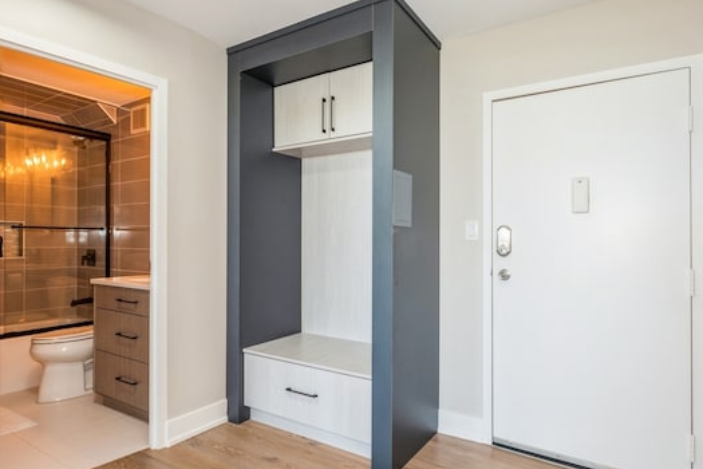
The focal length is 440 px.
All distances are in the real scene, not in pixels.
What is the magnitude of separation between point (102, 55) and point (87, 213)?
7.43 ft

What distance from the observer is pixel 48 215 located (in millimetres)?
4027

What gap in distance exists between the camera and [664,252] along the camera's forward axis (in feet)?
6.60

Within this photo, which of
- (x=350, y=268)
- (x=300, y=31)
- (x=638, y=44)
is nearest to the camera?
(x=638, y=44)

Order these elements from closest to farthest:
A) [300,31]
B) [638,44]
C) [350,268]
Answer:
[638,44], [300,31], [350,268]

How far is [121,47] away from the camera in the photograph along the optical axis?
7.64 ft

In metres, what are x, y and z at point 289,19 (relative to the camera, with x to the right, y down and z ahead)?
(-0.33, -1.17, 2.49)

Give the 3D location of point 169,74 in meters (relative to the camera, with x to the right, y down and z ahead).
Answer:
(-1.01, -0.89, 2.54)

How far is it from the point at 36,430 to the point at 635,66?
3.79m

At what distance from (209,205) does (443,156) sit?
1452 mm

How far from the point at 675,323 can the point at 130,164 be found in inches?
155

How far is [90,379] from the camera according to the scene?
337cm

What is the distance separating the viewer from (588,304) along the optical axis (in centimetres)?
218

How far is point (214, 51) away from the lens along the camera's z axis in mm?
2808

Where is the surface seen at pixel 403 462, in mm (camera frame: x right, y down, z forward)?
(269, 1173, 2226)

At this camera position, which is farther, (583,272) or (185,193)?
(185,193)

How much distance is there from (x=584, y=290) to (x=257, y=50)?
2275mm

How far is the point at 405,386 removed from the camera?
226 cm

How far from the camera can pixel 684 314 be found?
6.42ft

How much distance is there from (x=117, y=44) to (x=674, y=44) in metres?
2.67

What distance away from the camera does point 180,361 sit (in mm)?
2564

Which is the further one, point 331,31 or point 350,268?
point 350,268
